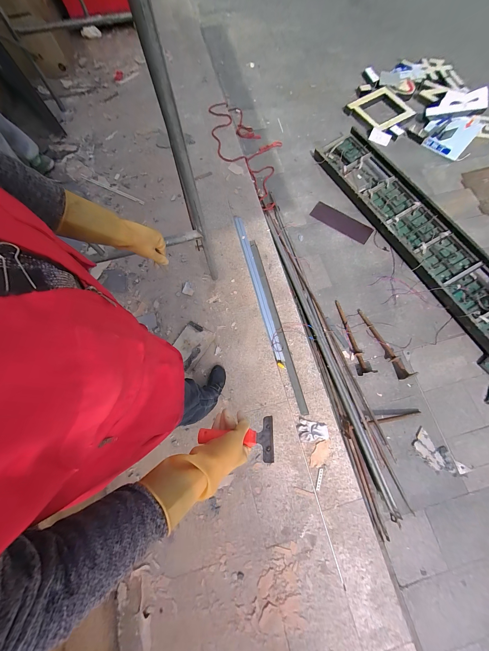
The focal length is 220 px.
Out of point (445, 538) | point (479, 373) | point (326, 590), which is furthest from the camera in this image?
point (479, 373)

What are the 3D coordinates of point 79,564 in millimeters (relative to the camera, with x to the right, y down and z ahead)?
(-170, 246, 229)

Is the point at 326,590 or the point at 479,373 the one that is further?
the point at 479,373

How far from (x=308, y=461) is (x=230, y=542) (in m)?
0.552

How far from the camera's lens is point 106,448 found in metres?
0.314

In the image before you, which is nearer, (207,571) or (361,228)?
(207,571)

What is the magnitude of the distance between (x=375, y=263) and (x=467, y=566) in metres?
1.969

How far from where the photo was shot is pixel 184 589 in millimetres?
1010

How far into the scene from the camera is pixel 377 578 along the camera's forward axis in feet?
3.730

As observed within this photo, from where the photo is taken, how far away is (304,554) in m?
1.041

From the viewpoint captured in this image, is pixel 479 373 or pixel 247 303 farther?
pixel 479 373

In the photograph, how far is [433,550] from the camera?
1307mm

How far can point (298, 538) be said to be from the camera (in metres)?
1.058

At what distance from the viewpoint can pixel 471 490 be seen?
1.376 metres

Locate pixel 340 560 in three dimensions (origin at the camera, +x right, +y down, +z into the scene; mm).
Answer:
(499, 1223, 1155)

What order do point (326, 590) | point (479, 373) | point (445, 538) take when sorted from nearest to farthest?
1. point (326, 590)
2. point (445, 538)
3. point (479, 373)

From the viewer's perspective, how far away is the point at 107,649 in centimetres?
90.6

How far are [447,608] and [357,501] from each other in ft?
2.566

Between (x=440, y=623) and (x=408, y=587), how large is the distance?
0.218 m

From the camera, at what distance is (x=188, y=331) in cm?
133.5

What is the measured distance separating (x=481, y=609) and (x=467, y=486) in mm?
614

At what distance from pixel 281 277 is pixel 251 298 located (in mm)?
358

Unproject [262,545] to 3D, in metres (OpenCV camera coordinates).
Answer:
(0.085, 1.045, 1.053)
